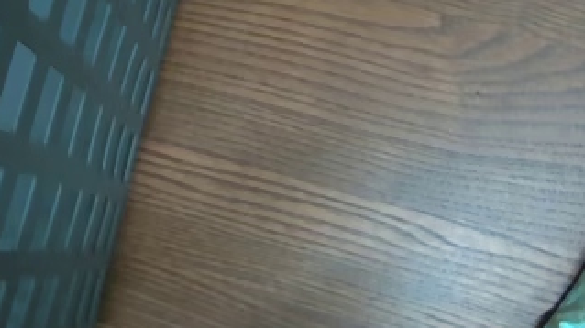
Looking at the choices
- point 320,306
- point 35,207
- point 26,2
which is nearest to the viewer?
point 26,2

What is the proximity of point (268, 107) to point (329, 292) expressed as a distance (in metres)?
0.117

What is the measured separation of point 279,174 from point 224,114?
0.051 m

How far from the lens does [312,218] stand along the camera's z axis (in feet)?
1.158

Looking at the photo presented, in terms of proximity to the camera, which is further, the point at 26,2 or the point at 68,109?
the point at 68,109

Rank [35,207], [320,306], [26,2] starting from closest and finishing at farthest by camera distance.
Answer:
[26,2]
[35,207]
[320,306]

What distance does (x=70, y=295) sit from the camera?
28.3 cm

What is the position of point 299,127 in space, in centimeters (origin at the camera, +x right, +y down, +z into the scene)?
(0.5, -2.2, 36.2)

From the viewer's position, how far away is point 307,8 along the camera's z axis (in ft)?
1.225

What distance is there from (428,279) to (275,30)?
0.177 meters

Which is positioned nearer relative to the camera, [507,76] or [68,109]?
[68,109]

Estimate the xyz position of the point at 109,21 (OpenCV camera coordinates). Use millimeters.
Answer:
(-76, -59, 251)

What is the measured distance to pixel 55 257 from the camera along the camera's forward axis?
0.250m

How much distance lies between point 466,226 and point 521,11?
13.6 centimetres

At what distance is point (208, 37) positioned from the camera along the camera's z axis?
1.230ft

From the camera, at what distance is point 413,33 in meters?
0.366

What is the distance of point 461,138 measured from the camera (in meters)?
0.354

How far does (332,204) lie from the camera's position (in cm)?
35.3

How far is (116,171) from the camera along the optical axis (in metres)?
0.317

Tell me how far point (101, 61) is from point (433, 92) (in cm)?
19.6

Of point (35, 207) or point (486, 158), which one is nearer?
point (35, 207)

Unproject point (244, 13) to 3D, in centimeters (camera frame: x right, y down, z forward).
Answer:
(-2.9, -9.4, 37.6)

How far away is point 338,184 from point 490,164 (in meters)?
0.091
